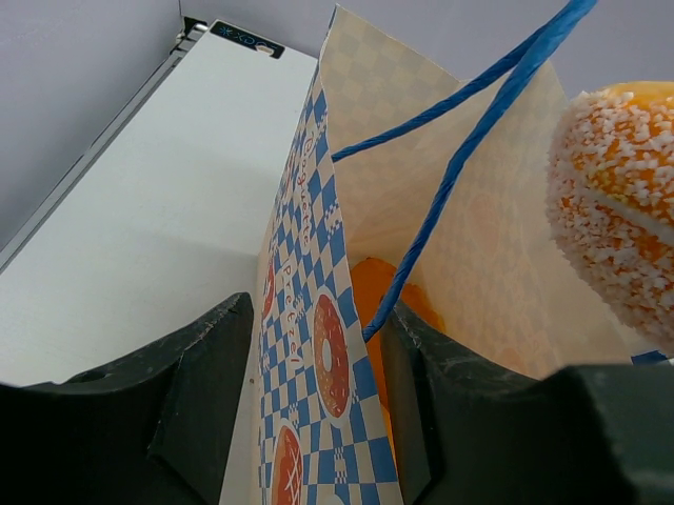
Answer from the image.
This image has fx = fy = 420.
- gripper lateral delta to the checkered bag at pixel 490,263: Right 11.5cm
- tool tip to the checkered bag at pixel 490,263 along axis: 9.5cm
